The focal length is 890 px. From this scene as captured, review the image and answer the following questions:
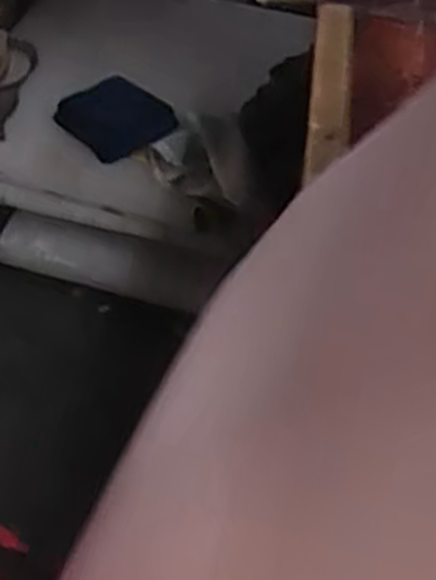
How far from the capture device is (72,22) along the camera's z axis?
1773 mm

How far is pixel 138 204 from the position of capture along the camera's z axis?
4.695 ft

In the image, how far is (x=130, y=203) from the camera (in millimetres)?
1435

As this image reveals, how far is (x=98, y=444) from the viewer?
1.717m

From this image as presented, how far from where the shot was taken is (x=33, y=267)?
1.587 meters

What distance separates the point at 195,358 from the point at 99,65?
130.5 centimetres

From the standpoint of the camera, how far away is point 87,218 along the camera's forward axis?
1465mm

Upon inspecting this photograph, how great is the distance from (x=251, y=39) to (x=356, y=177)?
1.086m

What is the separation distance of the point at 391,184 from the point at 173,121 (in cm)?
93.6

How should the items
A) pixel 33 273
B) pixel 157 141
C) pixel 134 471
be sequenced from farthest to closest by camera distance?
pixel 33 273 → pixel 157 141 → pixel 134 471

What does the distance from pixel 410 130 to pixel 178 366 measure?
0.709 ft

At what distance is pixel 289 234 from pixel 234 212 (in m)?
0.790

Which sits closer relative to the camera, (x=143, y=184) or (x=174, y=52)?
(x=143, y=184)

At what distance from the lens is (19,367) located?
172.3 cm

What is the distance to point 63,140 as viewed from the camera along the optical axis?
1490mm

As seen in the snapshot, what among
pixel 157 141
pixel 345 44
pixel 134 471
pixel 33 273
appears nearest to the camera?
pixel 134 471

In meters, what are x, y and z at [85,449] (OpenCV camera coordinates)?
(-0.246, 0.296, 1.727)

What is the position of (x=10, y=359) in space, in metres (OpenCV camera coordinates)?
(-0.387, 0.128, 1.723)

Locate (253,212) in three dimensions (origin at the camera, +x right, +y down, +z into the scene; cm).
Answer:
(5.4, -11.9, 135.4)

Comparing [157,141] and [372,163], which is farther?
[157,141]

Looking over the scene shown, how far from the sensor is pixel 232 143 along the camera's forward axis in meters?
1.352

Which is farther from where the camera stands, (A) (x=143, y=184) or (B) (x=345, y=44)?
(A) (x=143, y=184)

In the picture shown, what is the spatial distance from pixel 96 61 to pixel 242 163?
1.888 feet
